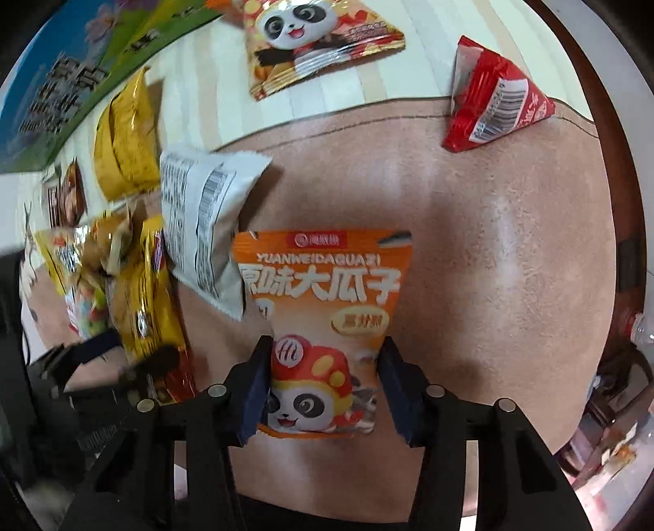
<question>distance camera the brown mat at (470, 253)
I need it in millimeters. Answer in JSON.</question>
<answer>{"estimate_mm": 97}</answer>
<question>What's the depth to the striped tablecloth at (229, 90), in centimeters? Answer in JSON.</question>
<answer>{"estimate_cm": 10.1}</answer>
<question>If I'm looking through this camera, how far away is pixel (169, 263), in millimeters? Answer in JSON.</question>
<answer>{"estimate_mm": 136}</answer>
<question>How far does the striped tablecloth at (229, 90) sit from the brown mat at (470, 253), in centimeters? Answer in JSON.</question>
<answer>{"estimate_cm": 14.6}</answer>
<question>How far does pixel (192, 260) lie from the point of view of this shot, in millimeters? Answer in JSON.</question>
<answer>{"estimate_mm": 117}</answer>
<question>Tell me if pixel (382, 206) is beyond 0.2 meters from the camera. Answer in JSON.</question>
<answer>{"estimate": false}</answer>
